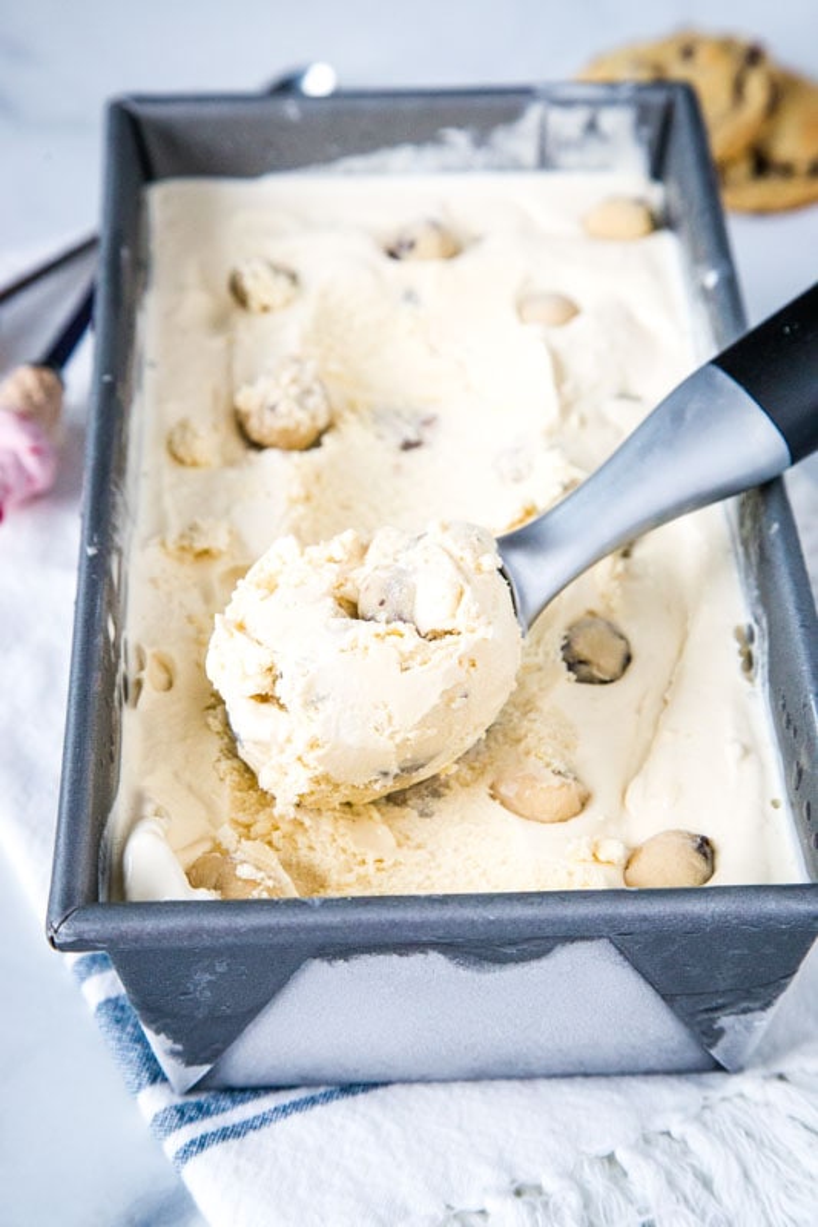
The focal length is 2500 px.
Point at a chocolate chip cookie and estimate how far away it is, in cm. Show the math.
Position in the image: (711, 78)
Edge pixels: (600, 55), (772, 105)
Span in the image = sqrt((772 - 600)^2 + (105 - 55)^2) = 179 px
Real span: about 4.6 cm
Depth = focal length * real span / span in the image = 2500 * 4.6 / 179 = 64.2 cm
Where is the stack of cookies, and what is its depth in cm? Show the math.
Position in the image: (737, 114)
Edge pixels: (639, 43), (817, 181)
Span in the image = sqrt((817 - 639)^2 + (181 - 43)^2) = 225 px
Real span: about 5.8 cm
Depth = focal length * real span / span in the image = 2500 * 5.8 / 225 = 64.4 cm
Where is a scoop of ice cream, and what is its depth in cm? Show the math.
Position in the image: (366, 658)
Edge pixels: (234, 732), (504, 585)
Span in the image = sqrt((504 - 234)^2 + (732 - 585)^2) = 307 px
Real span: about 5.6 cm
Depth = focal length * real span / span in the image = 2500 * 5.6 / 307 = 45.6 cm
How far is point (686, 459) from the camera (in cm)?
48.4
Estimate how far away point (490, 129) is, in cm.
57.4
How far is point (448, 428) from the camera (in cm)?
52.8
